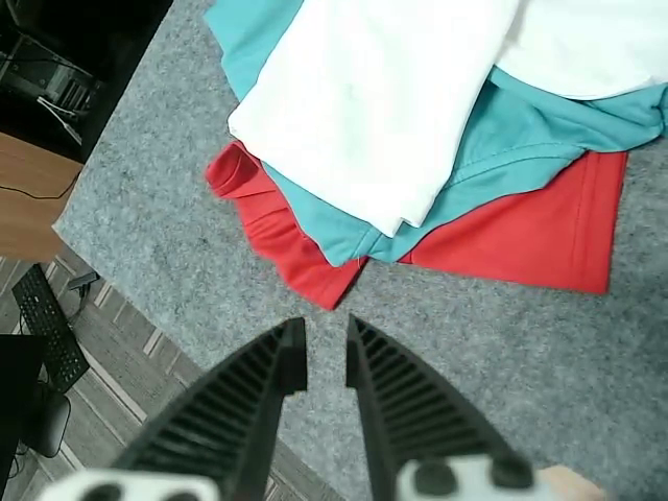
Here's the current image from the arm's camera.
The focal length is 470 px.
Input: Quick one: depth of the keyboard located at column 47, row 328?
Output: roughly 132.9 cm
Input: Figure out whether the red shirt located at column 523, row 239 or the spot at column 42, row 436 is nearer the camera.
Output: the red shirt located at column 523, row 239
Input: how far away is the spot at column 459, row 45 from the camera in this shot
Output: roughly 25.8 cm
